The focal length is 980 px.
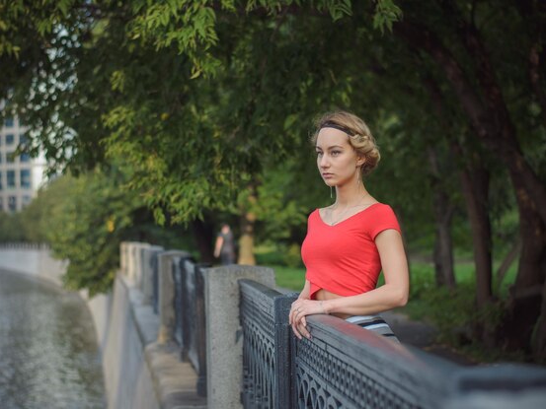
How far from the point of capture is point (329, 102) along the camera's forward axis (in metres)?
10.1

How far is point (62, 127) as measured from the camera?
35.3ft

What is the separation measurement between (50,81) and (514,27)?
227 inches

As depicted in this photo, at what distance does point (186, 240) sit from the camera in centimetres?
3634

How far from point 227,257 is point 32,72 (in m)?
17.9

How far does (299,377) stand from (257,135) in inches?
214

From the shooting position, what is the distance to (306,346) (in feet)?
12.7

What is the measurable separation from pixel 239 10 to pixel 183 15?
1.90 metres

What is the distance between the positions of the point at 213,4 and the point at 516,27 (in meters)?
5.34

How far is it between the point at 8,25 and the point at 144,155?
1.79 metres

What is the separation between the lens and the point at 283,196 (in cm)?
3351

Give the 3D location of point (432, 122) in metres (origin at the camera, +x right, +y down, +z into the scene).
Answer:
(2.35, -1.20, 14.44)

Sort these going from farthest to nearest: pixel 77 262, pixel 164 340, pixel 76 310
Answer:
pixel 76 310, pixel 77 262, pixel 164 340

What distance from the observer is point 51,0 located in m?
7.82

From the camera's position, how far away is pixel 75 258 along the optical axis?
95.2 feet

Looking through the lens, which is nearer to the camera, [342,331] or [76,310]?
[342,331]

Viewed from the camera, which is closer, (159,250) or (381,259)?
(381,259)

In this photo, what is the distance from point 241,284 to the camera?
248 inches

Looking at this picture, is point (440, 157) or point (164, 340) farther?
point (440, 157)

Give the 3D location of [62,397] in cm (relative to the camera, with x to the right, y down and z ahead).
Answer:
(-365, 336, 1703)

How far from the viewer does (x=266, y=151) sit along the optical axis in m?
10.1

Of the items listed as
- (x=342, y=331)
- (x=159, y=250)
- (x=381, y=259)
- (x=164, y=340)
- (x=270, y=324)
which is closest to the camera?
(x=342, y=331)

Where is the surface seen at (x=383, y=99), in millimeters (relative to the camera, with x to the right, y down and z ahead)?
(1737, -1659, 15461)
